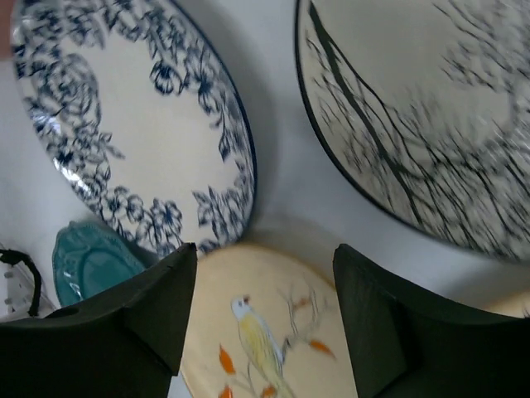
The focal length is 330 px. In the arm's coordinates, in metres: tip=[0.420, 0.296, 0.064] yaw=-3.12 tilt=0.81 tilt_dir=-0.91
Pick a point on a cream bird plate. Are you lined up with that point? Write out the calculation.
Cream bird plate: at (273, 332)
Going straight down, the gripper lands at: (327, 213)
Offset right in the picture ≈ -0.039 m
Offset up in the picture ≈ -0.100 m
Picture right, in the arm's axes = (cos(yaw), sin(yaw)) = (cos(-3.12), sin(-3.12)) = (-1.000, -0.022)
Picture up, in the arm's axes = (-sin(yaw), cos(yaw)) = (0.022, -1.000)
Move = offset right * picture right + offset up * picture up = -0.039 * (-1.000, -0.022) + (-0.100) * (0.022, -1.000) = (0.037, 0.101) m
New position = tip + move = (0.420, 0.296) + (0.037, 0.101) = (0.457, 0.397) m
Distance to move = sqrt(0.037^2 + 0.101^2) = 0.108 m
Lined up (within 0.02 m)? 0.108 >= 0.02, so no
